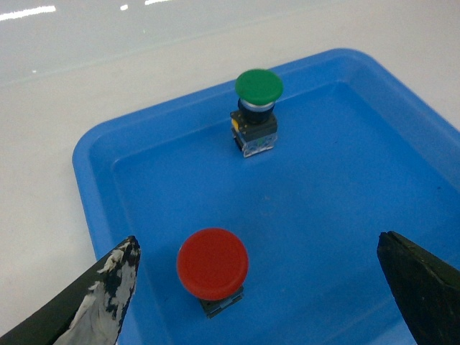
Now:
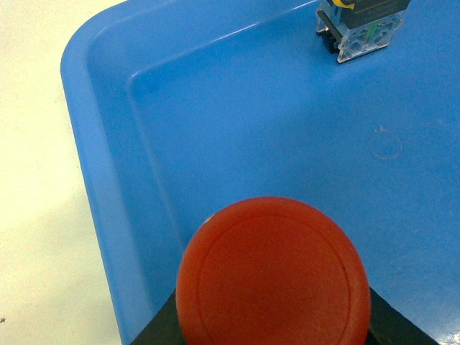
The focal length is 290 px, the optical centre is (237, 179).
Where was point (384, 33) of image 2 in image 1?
[268, 142]
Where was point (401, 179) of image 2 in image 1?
[274, 226]
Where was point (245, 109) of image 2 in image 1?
[187, 184]
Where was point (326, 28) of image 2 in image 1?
[236, 137]
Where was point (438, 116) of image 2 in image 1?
[297, 190]
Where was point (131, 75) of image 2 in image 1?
[114, 160]
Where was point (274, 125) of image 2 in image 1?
[204, 194]
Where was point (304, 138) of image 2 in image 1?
[221, 202]
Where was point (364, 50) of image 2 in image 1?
[258, 150]
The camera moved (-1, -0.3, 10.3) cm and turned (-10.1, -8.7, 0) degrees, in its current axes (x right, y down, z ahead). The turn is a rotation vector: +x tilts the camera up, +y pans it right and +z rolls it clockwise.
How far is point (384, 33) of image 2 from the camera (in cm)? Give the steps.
Match in image 1: (268, 142)
Lens distortion: small
Without the rotation = (268, 142) rotated by (10.1, 8.7, 0) degrees = (316, 86)
Disparity in x = 316 - 384 = -68 px
Pixels from centre = 316 - 237 = 79 px
Depth = (focal length * move right - pixels from centre * move ahead) / disparity = (290 * (-1) - 79 * 10.3) / (-68) = (-290 - 813.7) / (-68) = -1103.7 / (-68) = 16.2 cm
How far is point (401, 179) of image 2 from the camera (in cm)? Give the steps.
Match in image 1: (274, 226)
Lens distortion: small
Without the rotation = (274, 226) rotated by (10.1, 8.7, 0) degrees = (319, 175)
Disparity in x = 319 - 401 = -82 px
Pixels from centre = 319 - 237 = 82 px
Depth = (focal length * move right - pixels from centre * move ahead) / disparity = (290 * (-1) - 82 * 10.3) / (-82) = (-290 - 844.6) / (-82) = -1134.6 / (-82) = 13.8 cm
